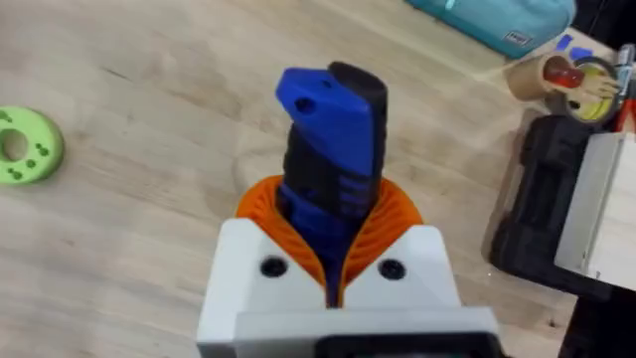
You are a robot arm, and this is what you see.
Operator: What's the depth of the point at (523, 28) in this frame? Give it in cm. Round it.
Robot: 47 centimeters
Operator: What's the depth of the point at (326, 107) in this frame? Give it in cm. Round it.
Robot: 15 centimeters
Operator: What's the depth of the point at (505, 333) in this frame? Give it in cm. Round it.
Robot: 56 centimeters
